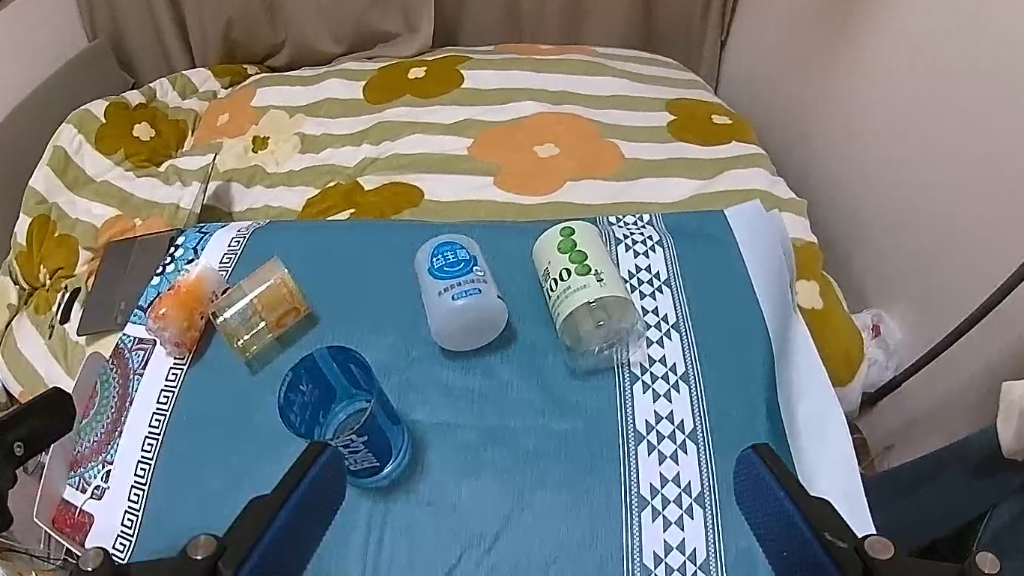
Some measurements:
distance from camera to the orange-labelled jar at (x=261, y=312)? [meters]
~0.322 meters
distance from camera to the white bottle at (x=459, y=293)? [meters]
~0.319 meters
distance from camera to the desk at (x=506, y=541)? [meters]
~0.272 meters
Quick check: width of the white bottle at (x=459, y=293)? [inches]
~2.2 inches
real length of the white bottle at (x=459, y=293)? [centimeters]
~9.2 centimeters
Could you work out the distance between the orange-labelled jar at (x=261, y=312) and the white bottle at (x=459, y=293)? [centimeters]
~16.8 centimeters
